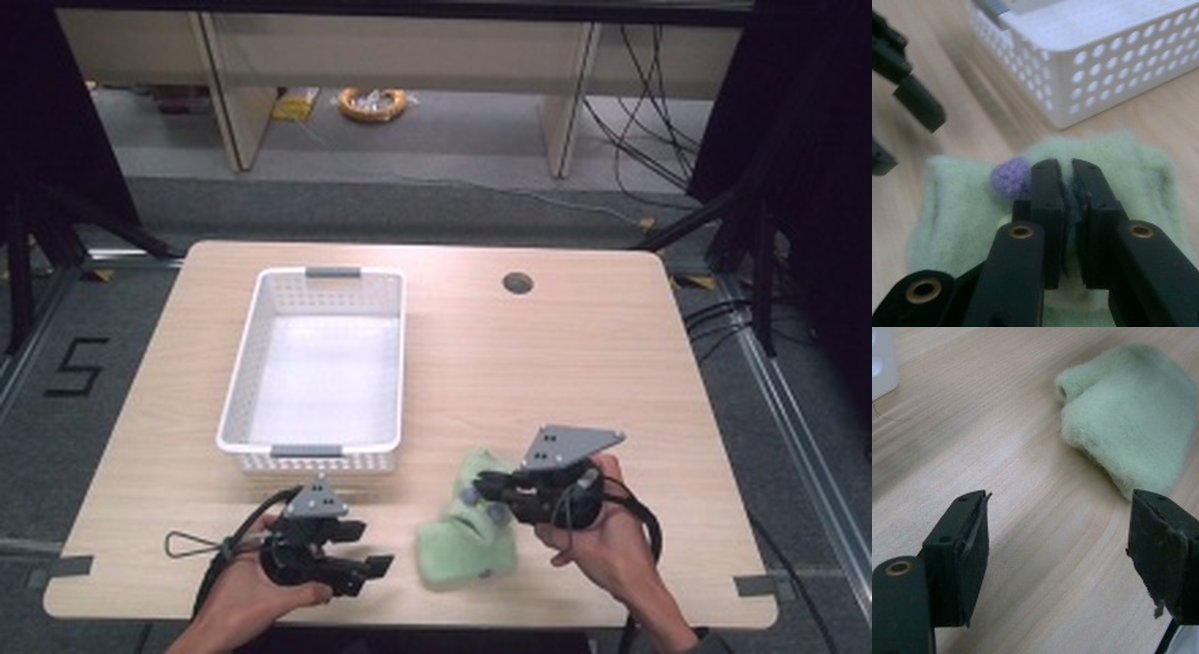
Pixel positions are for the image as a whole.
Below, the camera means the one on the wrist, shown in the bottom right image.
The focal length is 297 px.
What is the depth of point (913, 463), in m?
0.137
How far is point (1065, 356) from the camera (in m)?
0.201
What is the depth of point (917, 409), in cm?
15.1
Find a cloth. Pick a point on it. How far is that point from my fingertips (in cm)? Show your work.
Where the fingertips would meet: at (1062, 510), depth ≈ 11.4 cm
Cloth: at (1130, 416), depth ≈ 14.7 cm
Ahead = object depth - fingertip depth = 14.7 - 11.4 = 3.3 cm
Right of the fingertips ≈ 3.7 cm
Down from the fingertips ≈ -4.5 cm
Straight-line distance = √(ahead² + right² + down²) = √(3.3² + 3.7² + (-4.5)²) = 6.7 cm
